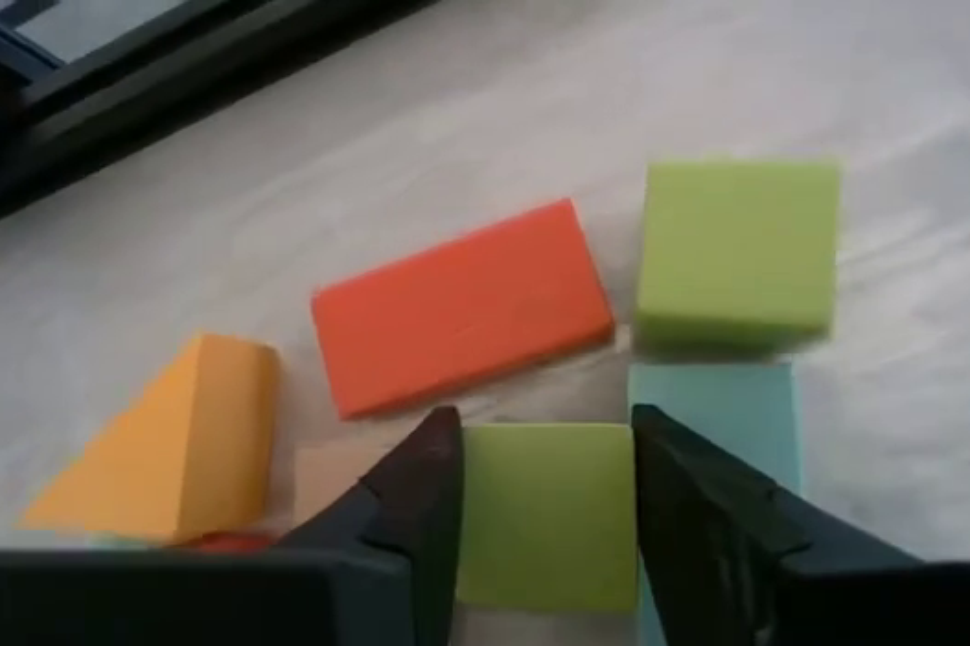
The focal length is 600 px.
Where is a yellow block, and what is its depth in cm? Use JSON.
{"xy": [162, 484], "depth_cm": 11.9}
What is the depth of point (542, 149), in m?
0.14
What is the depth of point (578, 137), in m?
0.14
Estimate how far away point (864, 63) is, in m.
0.12
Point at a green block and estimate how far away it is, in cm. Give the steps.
Location: (547, 545)
Edge pixels: (546, 424), (546, 610)
Span in pixels = 610 − 424 = 186 px
Real span ≈ 3.0 cm
Distance from the camera = focal length × real span ÷ span in pixels = 600 × 3.0 ÷ 186 = 9.7 cm
